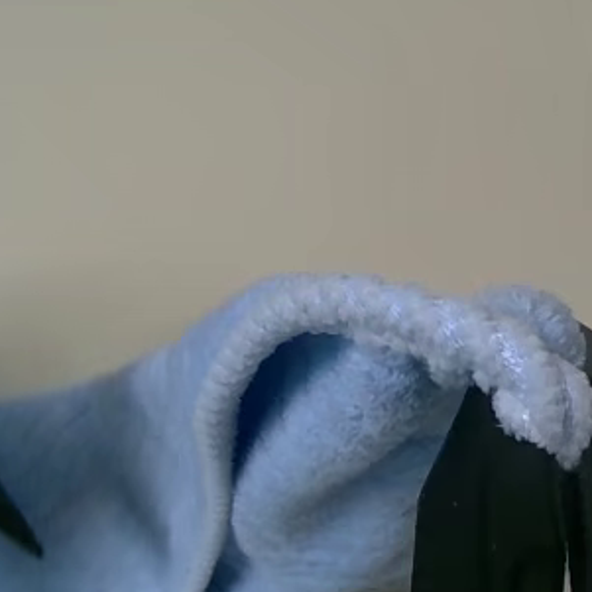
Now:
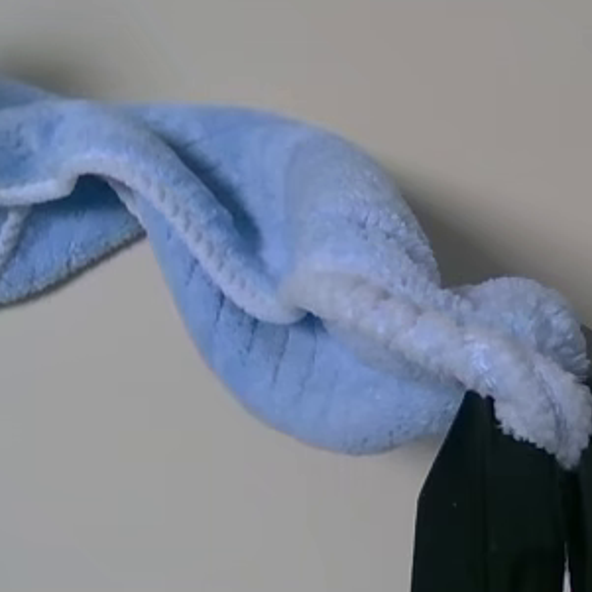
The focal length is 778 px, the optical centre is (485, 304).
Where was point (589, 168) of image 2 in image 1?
out of view
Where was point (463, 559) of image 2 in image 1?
on the gripper
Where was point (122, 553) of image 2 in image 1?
out of view
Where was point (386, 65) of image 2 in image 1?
hidden
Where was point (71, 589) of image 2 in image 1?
out of view
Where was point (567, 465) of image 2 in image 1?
on the gripper
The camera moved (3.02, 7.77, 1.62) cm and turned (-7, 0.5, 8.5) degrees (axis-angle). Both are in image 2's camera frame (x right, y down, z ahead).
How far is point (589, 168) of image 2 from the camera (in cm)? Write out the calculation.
In image 1: out of view, so can't triangulate
Depth by eye ≈ 30.8 cm
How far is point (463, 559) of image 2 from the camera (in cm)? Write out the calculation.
In image 1: it moves with the camera, so can't triangulate
Depth by eye ≈ 8.3 cm
